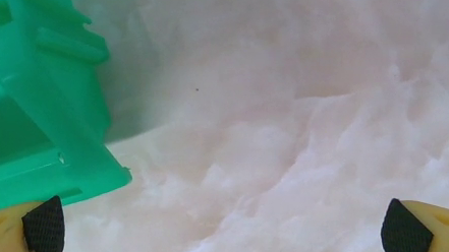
Approach-axis distance from fingertips to the green container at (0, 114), please. (in cm) Digits only.

8.5

Tell me whether the green container sits left of the fingers. Reply YES or NO.

YES

